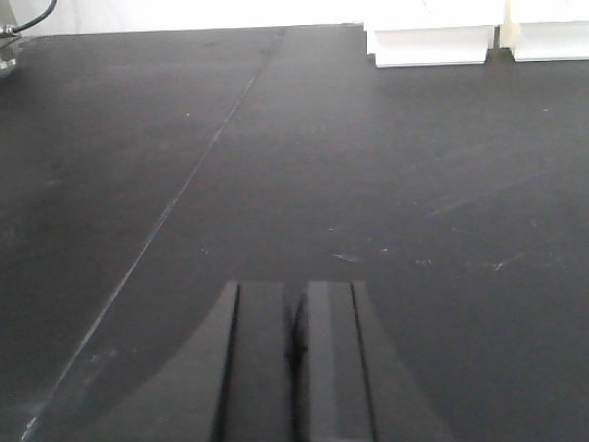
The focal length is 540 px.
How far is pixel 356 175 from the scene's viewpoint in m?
0.435

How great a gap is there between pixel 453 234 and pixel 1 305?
29.2 cm

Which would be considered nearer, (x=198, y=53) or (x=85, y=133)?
(x=85, y=133)

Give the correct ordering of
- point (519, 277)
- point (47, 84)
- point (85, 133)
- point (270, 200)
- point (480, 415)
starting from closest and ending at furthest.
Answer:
1. point (480, 415)
2. point (519, 277)
3. point (270, 200)
4. point (85, 133)
5. point (47, 84)

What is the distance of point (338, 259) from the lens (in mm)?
349

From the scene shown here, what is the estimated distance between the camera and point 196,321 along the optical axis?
315mm

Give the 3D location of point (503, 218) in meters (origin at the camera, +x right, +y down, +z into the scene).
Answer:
(0.142, -0.002, 0.366)

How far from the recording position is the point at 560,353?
0.887 feet

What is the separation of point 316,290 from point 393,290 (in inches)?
8.73

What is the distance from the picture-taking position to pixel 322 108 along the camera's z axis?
560 millimetres

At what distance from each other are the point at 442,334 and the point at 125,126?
1.363 ft

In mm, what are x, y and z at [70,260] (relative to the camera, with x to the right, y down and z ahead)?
(-155, 27, 377)

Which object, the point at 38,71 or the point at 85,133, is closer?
the point at 85,133

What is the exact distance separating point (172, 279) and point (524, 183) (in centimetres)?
26.3

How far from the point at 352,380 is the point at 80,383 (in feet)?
0.794

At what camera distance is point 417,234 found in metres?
0.361

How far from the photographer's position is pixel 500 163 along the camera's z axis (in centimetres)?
42.9

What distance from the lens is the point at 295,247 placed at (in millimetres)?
364

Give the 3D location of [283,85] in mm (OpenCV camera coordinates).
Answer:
(-13, -162, 630)

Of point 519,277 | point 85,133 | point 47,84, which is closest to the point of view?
point 519,277

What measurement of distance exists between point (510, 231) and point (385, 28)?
13.24 inches

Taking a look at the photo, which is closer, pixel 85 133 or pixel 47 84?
pixel 85 133

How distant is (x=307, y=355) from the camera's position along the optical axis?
0.089m
